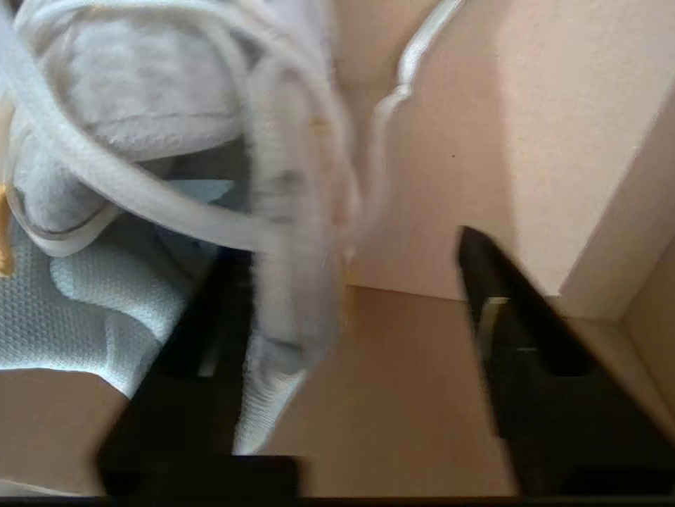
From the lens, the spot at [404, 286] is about 8.4 in away.
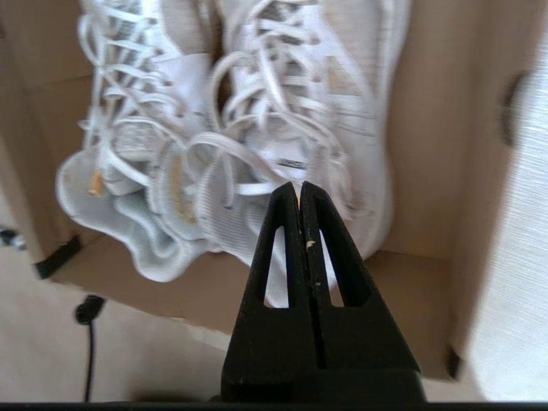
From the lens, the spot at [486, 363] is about 13.3 in away.
